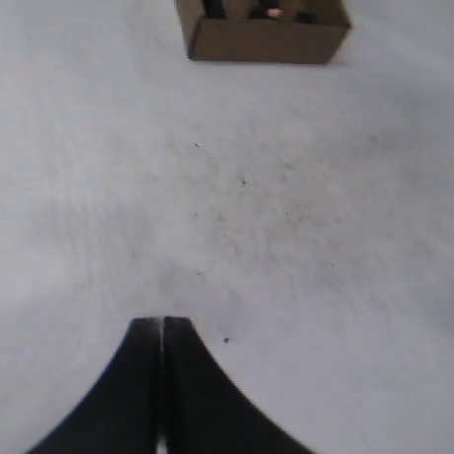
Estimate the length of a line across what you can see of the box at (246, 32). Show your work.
Real size ≈ 16.6 cm
Opposite edges: (182, 32), (348, 32)
Size in the image = 348 − 182 = 166 px
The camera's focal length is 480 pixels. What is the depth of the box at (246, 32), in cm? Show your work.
Distance = focal length × real size / size in the image = 480 × 16.6 / 166 = 48.0 cm
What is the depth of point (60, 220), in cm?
38.4
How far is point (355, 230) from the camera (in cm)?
42.1
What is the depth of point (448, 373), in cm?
37.2
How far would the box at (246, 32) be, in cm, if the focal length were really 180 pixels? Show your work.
Distance = focal length × real size / size in the image = 180 × 16.6 / 166 = 18.0 cm
